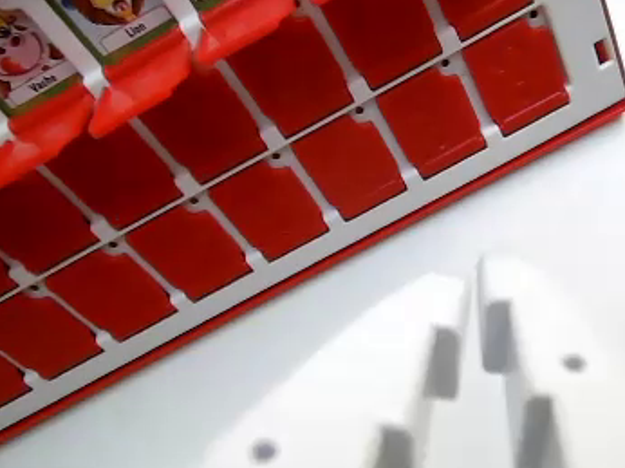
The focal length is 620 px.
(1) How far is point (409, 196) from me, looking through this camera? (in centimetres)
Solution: 21.6
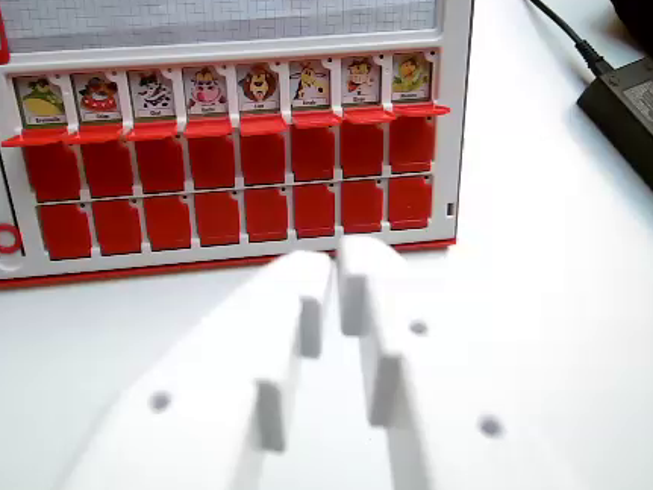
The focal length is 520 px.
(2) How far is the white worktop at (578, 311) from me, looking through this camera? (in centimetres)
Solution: 36.0
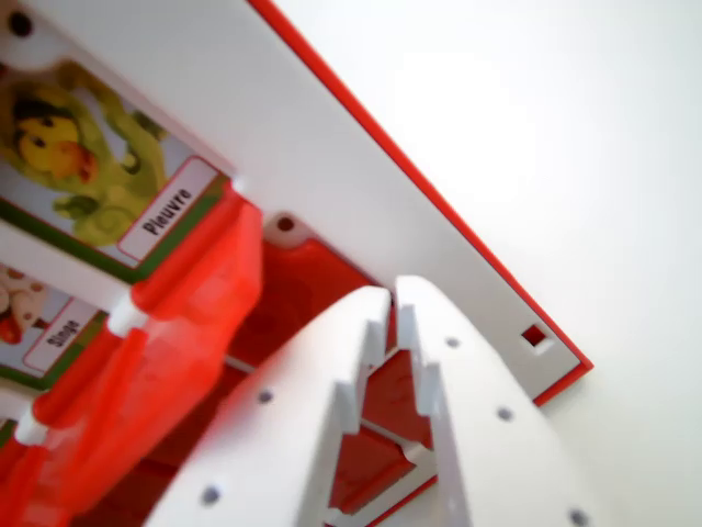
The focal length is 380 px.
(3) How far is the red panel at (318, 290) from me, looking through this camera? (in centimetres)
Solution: 6.8
